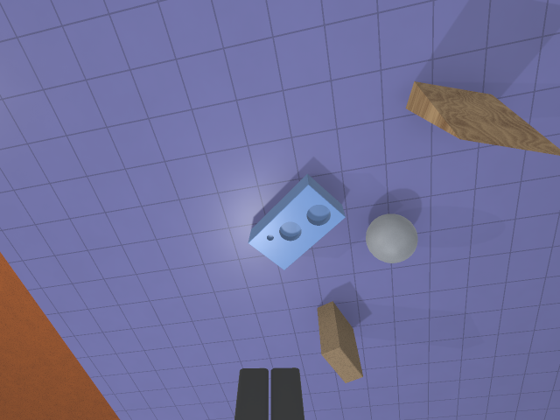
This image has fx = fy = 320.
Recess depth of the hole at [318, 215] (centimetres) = 1
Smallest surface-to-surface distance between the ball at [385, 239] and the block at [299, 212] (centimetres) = 3
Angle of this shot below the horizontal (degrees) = 63
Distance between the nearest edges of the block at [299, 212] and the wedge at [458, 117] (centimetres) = 12
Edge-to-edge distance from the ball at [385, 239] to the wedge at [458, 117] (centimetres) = 11
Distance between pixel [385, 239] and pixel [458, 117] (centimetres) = 14
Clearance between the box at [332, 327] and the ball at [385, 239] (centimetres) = 11
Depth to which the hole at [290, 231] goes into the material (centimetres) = 1
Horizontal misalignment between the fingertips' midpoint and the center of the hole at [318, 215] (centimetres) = 7
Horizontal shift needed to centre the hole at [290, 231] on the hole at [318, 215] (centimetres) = 4
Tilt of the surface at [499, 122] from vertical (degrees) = 12
